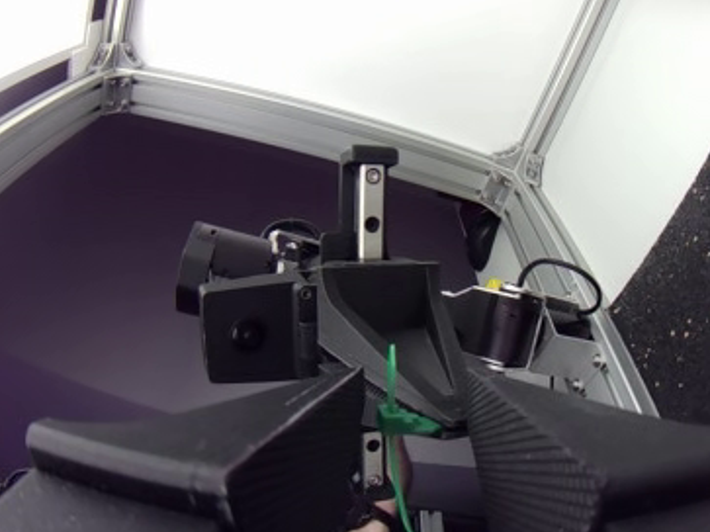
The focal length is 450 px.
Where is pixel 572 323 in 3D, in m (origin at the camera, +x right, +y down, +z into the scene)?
(0.223, 0.061, 0.420)

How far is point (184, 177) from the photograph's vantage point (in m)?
2.061

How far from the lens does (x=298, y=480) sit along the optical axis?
61 millimetres

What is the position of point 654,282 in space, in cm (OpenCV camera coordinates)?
(29.0, 1.7, 36.4)

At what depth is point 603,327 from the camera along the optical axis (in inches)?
16.04

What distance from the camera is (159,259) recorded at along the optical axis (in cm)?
168.9

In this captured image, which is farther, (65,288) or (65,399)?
(65,288)

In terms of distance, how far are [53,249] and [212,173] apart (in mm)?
889

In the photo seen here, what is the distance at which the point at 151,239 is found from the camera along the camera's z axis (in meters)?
1.743

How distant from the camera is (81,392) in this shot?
48.88 inches

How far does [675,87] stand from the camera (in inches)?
14.89

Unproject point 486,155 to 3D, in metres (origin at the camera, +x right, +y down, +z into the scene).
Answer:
(0.222, -0.191, 0.725)

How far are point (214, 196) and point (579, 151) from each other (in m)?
1.758

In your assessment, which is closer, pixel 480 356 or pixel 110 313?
pixel 480 356

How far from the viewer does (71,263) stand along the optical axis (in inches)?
59.81

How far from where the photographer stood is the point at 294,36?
0.647 metres

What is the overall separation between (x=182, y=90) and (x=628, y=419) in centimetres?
76.5

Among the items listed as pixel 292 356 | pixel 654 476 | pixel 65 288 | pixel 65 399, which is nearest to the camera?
pixel 654 476

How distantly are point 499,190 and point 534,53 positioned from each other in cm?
24.4

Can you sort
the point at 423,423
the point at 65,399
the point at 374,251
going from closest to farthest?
the point at 423,423, the point at 374,251, the point at 65,399

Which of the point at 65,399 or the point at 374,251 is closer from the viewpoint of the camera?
the point at 374,251

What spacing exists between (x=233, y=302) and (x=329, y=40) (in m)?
0.591

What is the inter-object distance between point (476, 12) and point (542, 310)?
48.6cm
